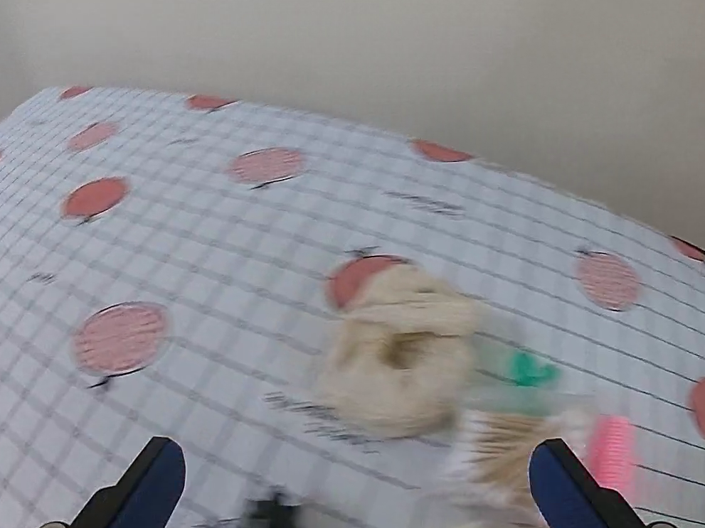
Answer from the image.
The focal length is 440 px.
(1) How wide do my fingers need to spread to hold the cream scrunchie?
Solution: 7.6 cm.
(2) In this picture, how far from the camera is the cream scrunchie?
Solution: 24.1 cm.
